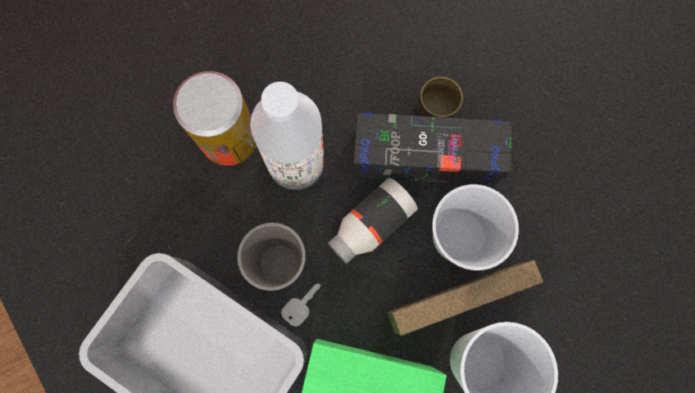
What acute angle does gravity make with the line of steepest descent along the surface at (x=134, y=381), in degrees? 0
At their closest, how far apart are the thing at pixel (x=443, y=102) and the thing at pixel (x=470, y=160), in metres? 0.010
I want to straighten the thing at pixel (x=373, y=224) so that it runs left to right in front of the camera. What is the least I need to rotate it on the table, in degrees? 42
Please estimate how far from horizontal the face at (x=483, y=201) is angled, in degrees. 80
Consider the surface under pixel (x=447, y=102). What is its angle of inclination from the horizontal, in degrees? 0
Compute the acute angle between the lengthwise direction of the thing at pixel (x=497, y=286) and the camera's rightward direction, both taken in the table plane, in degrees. 20
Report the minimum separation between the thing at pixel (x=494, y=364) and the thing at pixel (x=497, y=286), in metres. 0.021
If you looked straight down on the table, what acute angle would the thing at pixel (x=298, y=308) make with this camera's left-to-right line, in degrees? 49
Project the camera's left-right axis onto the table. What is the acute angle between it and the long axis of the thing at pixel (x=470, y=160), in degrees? 3
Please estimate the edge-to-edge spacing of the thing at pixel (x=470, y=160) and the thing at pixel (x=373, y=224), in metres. 0.005
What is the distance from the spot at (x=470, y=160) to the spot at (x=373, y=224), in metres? 0.121
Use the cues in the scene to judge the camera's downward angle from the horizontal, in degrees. 79
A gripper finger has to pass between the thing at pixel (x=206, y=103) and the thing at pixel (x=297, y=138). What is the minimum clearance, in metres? 0.017
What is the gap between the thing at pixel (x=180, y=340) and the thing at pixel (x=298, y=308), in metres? 0.006
